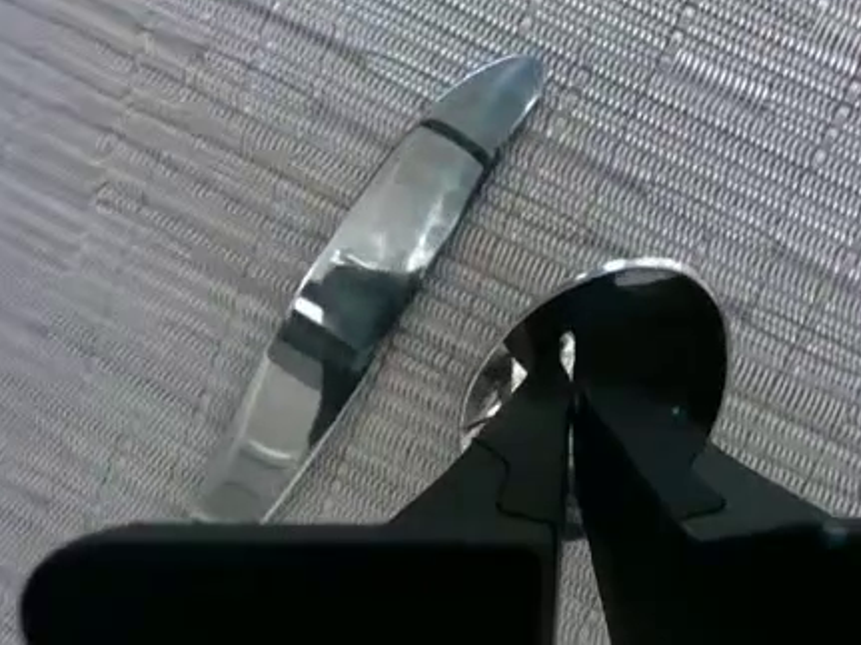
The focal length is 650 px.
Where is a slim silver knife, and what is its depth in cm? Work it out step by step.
Position in the image: (360, 282)
Edges: (318, 258), (400, 308)
Size in pixels = sqrt((400 - 318)^2 + (308 - 258)^2) = 96 px
True size: about 1.8 cm
Depth = focal length * true size / size in pixels = 650 * 1.8 / 96 = 12.2 cm
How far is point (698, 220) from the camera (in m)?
0.113
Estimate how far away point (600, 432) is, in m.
0.082
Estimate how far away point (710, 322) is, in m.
0.114
